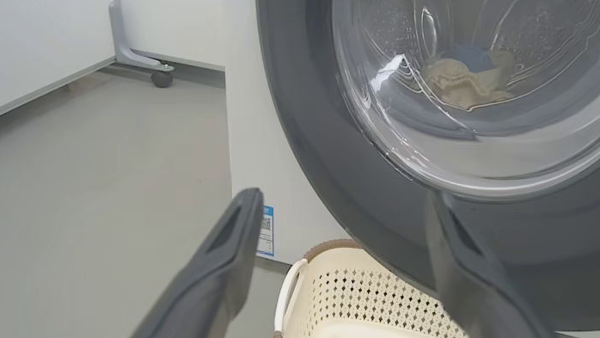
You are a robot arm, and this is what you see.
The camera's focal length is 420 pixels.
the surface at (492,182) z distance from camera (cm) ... 46.3
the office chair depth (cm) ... No office chair in view.
